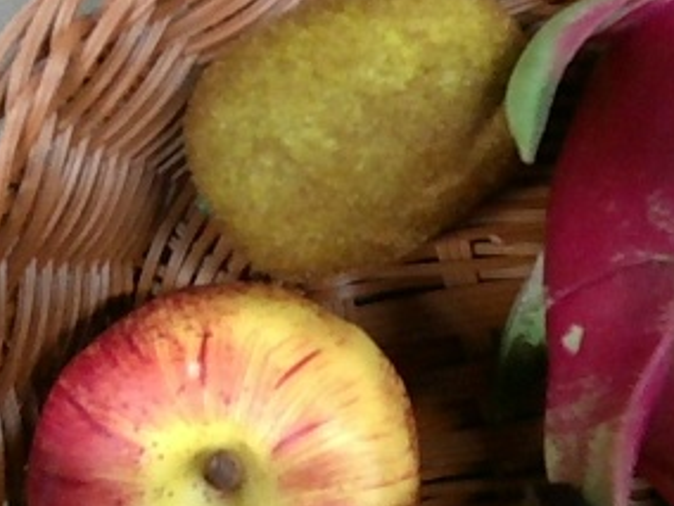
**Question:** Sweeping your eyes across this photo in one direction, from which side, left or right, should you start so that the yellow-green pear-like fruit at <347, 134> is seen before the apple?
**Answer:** right

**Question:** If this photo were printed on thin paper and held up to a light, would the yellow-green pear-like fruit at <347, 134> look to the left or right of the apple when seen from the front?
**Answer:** right

